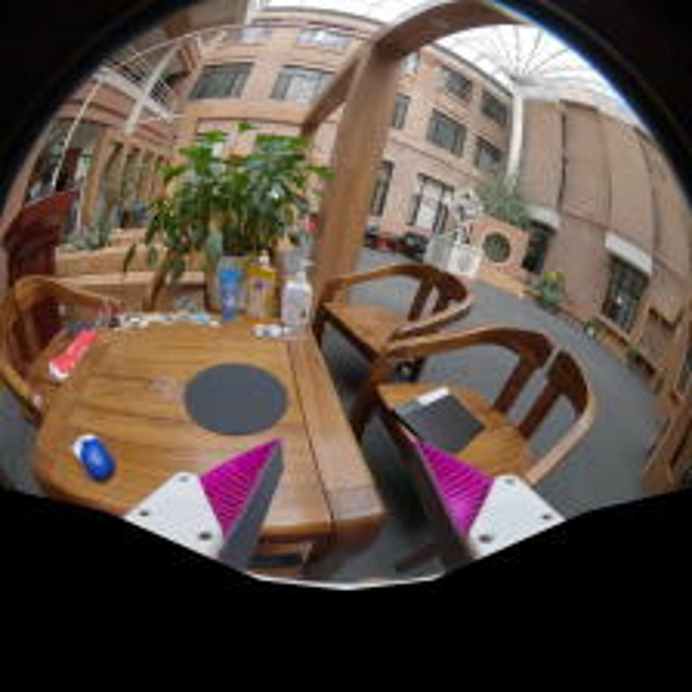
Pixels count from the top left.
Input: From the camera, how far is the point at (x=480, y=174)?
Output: 6.48 meters.
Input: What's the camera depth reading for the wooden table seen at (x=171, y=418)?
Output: About 0.40 meters from the camera.
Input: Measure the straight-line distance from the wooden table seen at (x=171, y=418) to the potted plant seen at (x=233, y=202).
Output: Approximately 0.98 meters.
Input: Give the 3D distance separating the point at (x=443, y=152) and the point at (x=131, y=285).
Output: Just about 8.08 meters.
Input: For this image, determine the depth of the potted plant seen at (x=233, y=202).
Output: 0.99 meters, roughly.
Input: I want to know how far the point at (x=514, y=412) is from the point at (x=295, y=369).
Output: They're about 1.74 meters apart.
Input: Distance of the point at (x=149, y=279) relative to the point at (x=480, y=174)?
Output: Somewhere around 9.01 meters.
